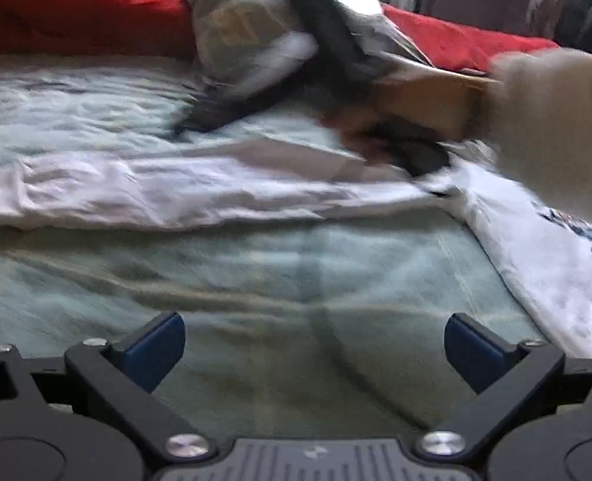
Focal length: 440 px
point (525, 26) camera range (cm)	183.8
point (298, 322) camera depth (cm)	25.4
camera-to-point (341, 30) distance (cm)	23.4
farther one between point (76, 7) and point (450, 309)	point (76, 7)
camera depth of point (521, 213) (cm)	44.8
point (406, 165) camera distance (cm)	31.6
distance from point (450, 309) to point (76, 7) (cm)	76.9
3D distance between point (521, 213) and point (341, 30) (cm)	32.8
